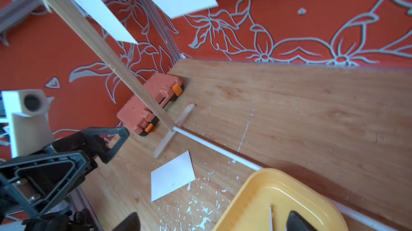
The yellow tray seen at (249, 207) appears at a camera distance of 333 mm.
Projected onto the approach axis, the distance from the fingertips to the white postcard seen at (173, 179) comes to 284 mm.
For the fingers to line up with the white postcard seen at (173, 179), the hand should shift 124 mm to the left.
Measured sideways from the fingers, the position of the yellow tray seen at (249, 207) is 74 mm to the right.
